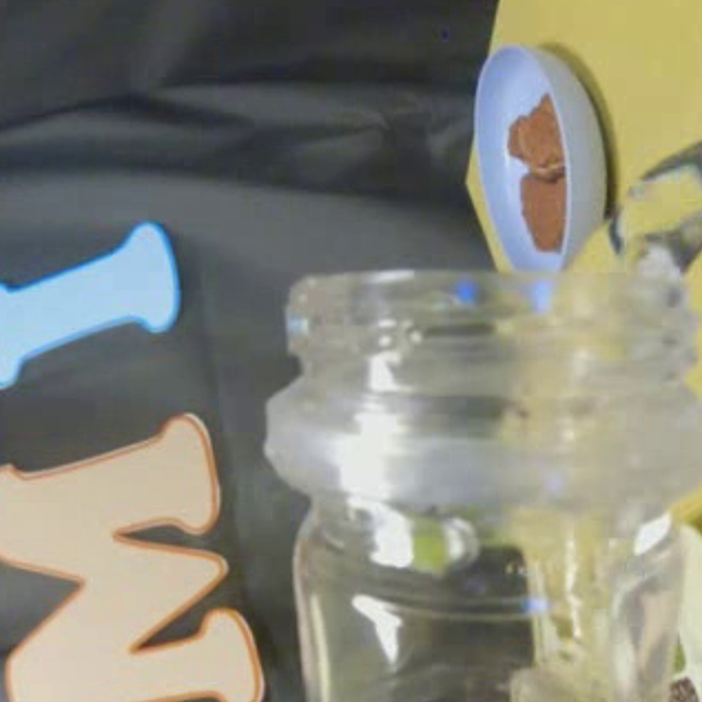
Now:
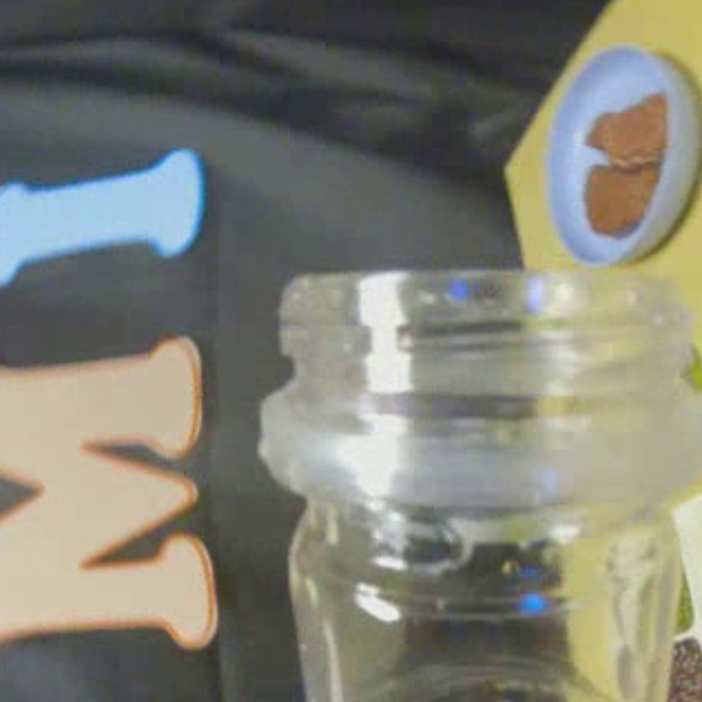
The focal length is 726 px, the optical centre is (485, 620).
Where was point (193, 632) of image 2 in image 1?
[243, 698]
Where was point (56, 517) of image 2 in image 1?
[101, 606]
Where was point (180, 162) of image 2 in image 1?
[146, 236]
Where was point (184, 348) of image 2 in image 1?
[191, 424]
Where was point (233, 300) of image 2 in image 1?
[229, 367]
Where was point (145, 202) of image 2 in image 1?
[123, 282]
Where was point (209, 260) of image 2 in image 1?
[197, 330]
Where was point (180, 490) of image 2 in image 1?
[211, 566]
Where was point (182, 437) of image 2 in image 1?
[204, 513]
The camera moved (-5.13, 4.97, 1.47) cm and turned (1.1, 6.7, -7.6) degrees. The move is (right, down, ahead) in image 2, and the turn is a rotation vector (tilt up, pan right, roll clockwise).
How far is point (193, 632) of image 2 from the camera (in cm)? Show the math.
Match in image 1: (243, 698)
Lens distortion: too large to triangulate
Depth ~ 65.3 cm
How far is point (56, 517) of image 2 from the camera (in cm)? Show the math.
Match in image 1: (101, 606)
Lens distortion: too large to triangulate
Depth ~ 62.2 cm
